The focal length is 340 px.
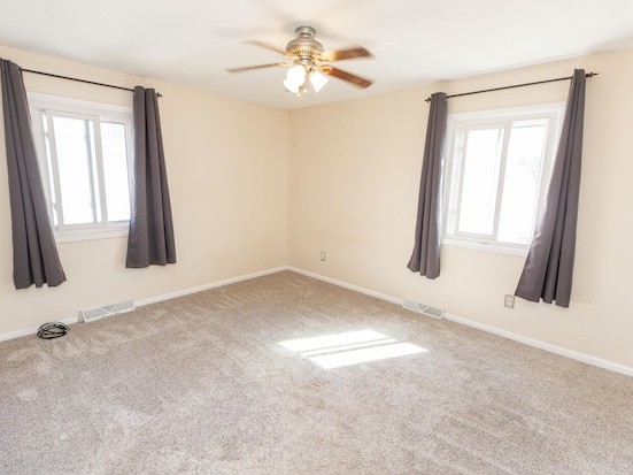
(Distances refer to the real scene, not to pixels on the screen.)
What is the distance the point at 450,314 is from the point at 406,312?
18.2 inches

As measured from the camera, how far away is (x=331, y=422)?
6.70 feet

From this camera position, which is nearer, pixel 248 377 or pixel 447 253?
pixel 248 377

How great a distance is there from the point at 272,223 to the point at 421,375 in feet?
10.3

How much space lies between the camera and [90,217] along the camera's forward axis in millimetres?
3358

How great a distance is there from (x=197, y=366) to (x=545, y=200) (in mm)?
3129

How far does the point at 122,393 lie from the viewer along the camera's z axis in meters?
2.25

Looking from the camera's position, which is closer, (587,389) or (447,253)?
(587,389)

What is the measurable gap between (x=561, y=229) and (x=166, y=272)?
3961 mm

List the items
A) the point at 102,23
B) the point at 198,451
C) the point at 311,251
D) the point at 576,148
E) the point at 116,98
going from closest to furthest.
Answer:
the point at 198,451 → the point at 102,23 → the point at 576,148 → the point at 116,98 → the point at 311,251

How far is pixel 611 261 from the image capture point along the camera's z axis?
105 inches

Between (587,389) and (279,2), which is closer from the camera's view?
(279,2)

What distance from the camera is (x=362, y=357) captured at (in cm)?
279

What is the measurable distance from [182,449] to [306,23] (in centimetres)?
264

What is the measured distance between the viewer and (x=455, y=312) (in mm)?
3564

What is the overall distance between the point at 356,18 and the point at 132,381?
9.44ft

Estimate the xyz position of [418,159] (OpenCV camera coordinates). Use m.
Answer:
(1.11, -0.85, 3.65)

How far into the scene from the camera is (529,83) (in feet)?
9.50

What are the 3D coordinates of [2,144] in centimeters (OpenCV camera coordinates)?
(-259, -77, 272)

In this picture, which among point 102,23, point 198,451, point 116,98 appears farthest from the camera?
point 116,98

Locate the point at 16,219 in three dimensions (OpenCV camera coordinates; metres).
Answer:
(-2.48, -0.15, 2.74)

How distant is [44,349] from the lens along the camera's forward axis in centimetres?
275

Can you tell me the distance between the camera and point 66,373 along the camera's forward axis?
2.44 metres
